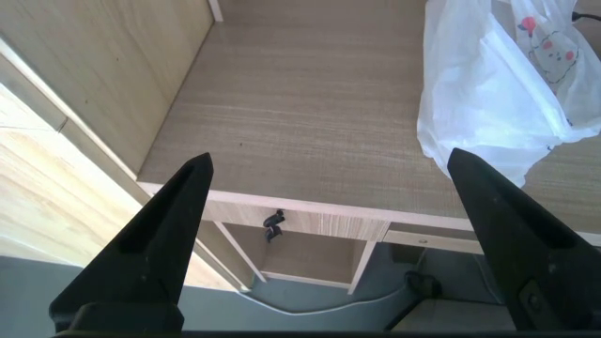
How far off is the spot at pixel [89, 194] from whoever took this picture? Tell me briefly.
40 centimetres.

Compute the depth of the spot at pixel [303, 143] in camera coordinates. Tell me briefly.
The depth is 40 centimetres.

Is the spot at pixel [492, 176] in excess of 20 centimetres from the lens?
No

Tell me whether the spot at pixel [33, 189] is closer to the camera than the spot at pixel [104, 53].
No

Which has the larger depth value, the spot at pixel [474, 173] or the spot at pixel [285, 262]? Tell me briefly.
Farther: the spot at pixel [285, 262]

